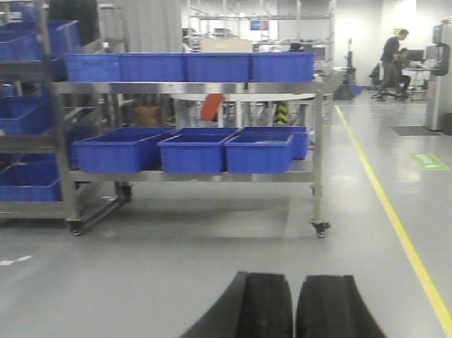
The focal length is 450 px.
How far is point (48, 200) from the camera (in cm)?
266.2
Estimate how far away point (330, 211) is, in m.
3.048
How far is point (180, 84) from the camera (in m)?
2.443
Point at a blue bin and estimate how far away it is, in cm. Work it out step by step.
Pixel: (271, 66)
Edge pixels: (252, 67), (313, 67)
Size in the image = 313 - 252 = 61 px
Actual size ≈ 33.3 cm
Depth = focal length × actual size / size in the image = 450 × 33.3 / 61 = 245.7 cm
